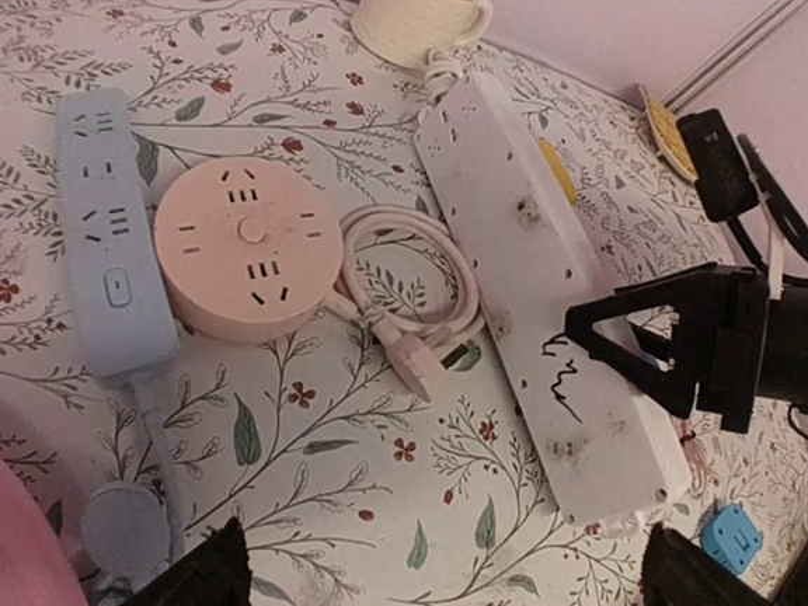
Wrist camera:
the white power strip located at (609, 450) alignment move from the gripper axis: 0.089 meters right; 0.082 meters down
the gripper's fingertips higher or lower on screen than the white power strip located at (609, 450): lower
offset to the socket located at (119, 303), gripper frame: 0.139 meters left; 0.019 meters up; 0.095 meters forward
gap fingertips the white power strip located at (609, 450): 0.176 meters
